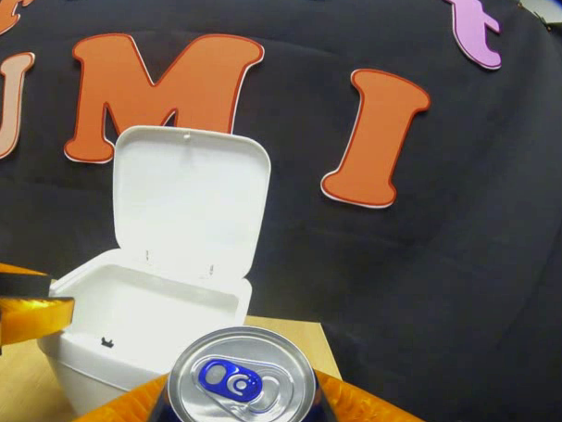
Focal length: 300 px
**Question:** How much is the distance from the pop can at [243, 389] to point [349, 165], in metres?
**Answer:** 0.484 metres.

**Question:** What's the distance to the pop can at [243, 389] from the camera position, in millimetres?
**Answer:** 99 millimetres.

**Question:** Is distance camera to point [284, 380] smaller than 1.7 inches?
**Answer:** No.

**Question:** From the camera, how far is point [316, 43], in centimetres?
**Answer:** 42.8 centimetres.

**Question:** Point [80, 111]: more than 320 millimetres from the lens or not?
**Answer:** Yes.

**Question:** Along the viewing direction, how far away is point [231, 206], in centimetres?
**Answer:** 32.7 centimetres.

